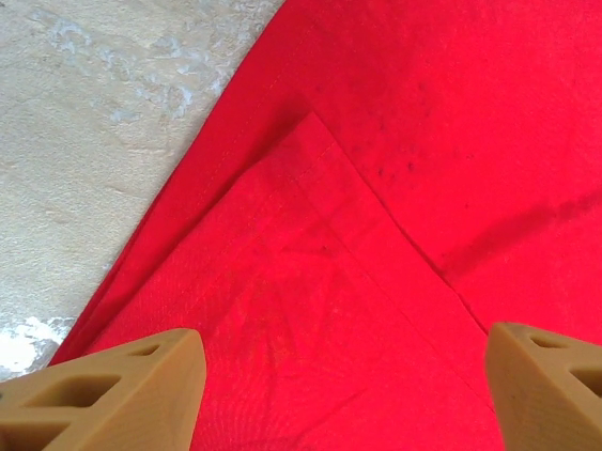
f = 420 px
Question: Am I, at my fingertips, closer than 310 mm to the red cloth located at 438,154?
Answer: Yes.

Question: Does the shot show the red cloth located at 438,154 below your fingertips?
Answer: No.

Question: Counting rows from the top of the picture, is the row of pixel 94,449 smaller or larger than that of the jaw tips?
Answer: Larger.

